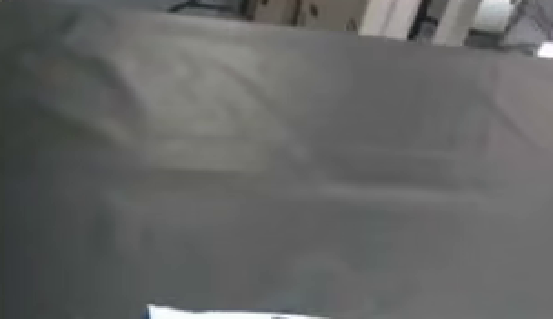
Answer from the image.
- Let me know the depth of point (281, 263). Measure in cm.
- 27.9 cm
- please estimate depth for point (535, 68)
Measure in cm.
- 53.4 cm
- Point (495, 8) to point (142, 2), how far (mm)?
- 1571 mm
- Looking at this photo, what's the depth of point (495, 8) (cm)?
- 293.3 cm
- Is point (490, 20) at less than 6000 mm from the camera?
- yes
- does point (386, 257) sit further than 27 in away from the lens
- no
